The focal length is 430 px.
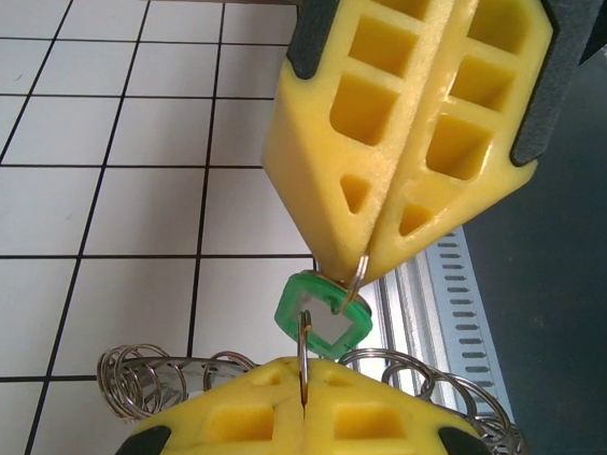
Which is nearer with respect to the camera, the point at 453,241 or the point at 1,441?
the point at 1,441

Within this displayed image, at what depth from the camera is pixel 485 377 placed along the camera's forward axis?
1.067ft

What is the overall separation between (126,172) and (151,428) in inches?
14.96

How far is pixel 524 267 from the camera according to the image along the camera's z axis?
380 mm

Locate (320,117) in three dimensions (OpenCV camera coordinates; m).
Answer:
(0.003, -0.019, 0.075)

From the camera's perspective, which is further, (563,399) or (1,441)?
(563,399)

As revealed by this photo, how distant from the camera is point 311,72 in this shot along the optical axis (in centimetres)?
7.4

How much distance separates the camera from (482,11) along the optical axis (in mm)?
82

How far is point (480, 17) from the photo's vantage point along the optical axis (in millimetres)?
83

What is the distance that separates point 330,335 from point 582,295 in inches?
14.08

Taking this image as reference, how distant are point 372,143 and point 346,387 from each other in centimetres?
4.5

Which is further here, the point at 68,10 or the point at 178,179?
the point at 68,10

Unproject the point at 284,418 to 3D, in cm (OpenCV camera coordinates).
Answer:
(-0.3, 3.0, 6.7)

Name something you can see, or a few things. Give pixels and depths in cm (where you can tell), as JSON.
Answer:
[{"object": "ring", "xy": [304, 351]}, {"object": "key", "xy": [323, 315], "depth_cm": 9.6}]

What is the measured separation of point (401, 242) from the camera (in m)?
0.079

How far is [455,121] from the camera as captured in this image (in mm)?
79

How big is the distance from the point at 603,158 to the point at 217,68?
438mm

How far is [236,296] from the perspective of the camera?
0.345 metres
